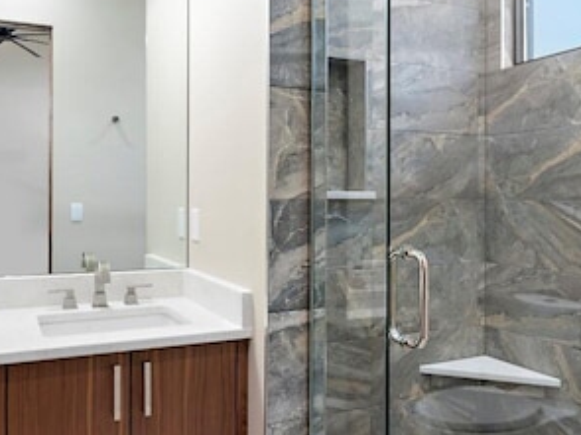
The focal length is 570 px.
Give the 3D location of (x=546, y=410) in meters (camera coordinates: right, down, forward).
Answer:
(0.96, 0.73, 2.31)

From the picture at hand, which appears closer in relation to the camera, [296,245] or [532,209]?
[296,245]

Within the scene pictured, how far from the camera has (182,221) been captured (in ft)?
7.25

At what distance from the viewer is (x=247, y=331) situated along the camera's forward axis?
5.73 feet

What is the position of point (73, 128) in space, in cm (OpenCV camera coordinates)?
(-85, -35, 215)

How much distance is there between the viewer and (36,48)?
2078 mm

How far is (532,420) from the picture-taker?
2306 millimetres

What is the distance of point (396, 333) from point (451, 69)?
3.48 ft

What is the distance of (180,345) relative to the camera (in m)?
1.66

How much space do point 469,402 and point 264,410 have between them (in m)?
0.97

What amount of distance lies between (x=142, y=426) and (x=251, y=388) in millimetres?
339

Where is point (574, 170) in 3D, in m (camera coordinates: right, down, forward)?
(1.07, -0.18, 2.30)

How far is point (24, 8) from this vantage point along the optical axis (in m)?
2.05

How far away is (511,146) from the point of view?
7.64 feet

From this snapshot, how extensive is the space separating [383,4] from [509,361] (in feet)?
5.07

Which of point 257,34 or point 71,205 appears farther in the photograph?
point 71,205

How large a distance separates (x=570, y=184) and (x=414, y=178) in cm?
76

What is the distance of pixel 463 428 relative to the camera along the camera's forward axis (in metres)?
2.23

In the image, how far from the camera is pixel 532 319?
2.40 metres

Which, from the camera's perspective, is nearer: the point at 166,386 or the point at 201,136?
the point at 166,386

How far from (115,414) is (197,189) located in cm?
85
